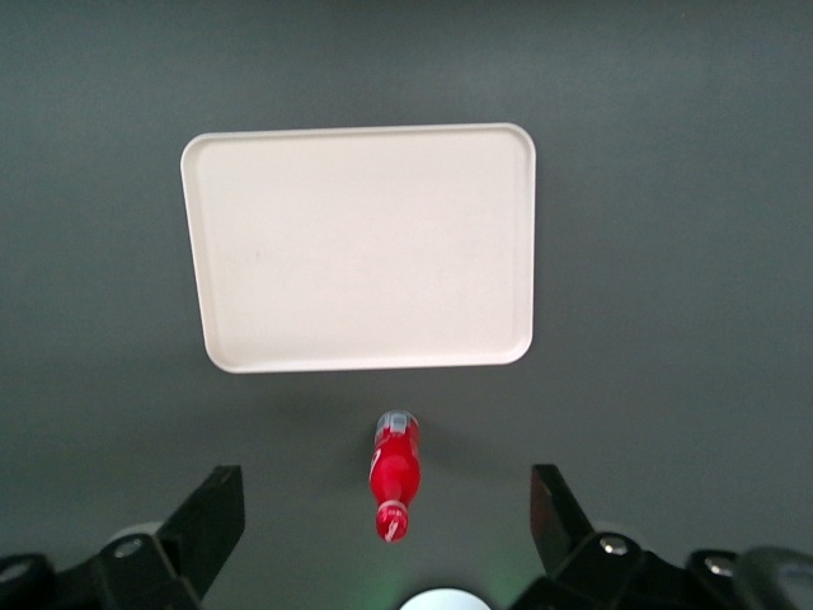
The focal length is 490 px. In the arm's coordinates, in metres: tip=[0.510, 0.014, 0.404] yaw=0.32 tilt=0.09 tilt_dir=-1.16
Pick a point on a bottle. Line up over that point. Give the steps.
Bottle: at (394, 467)
Spot straight below the gripper: (402, 273)
Gap right in the image ≈ -0.011 m
Gap up in the image ≈ -0.180 m
Image right, in the arm's axes = (cos(yaw), sin(yaw)) = (cos(0.32), sin(0.32)) = (0.949, 0.315)
Image up, in the arm's axes = (-sin(yaw), cos(yaw)) = (-0.315, 0.949)
Move = gap right × image right + gap up × image up = -0.011 × (0.949, 0.315) + (-0.180) × (-0.315, 0.949) = (0.046, -0.174) m
New position = tip + move = (0.510, 0.014) + (0.046, -0.174) = (0.556, -0.160) m
Distance to move = √(0.046² + (-0.174)²) = 0.180 m
Already lined up (within 0.02 m)? 0.180 ≥ 0.02, so no
